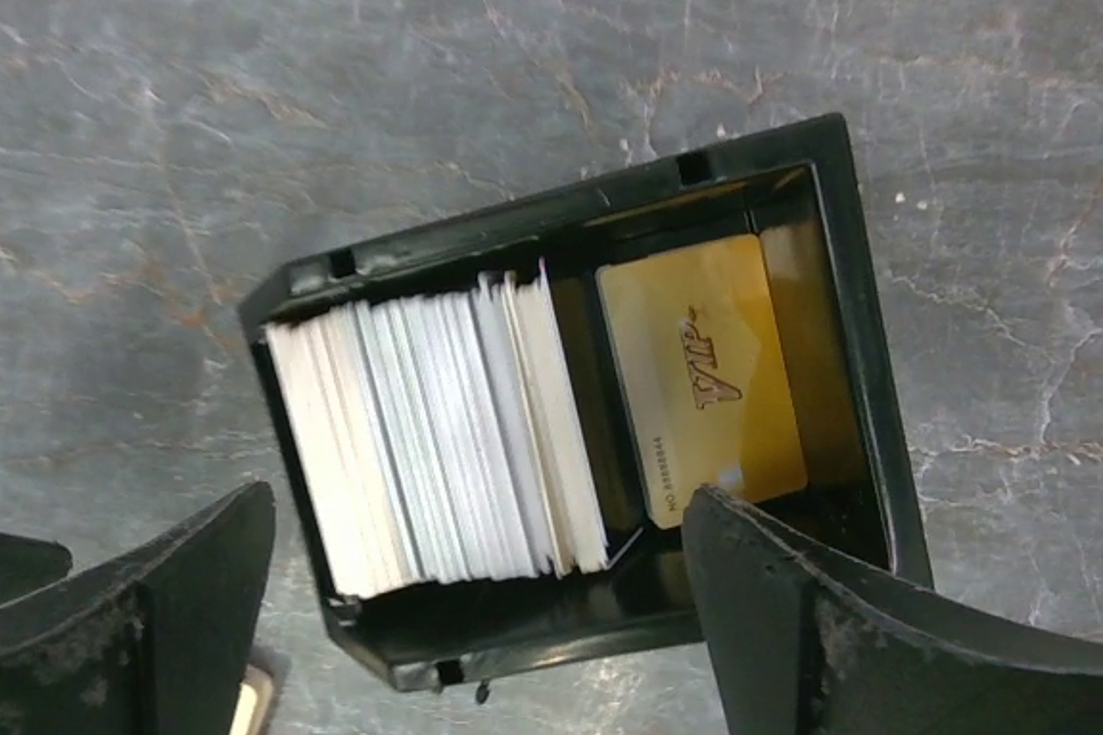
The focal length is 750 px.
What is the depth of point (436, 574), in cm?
22.4
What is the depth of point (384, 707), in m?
0.296
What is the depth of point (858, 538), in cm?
19.5
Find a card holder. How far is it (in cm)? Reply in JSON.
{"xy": [827, 327], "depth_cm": 18.4}
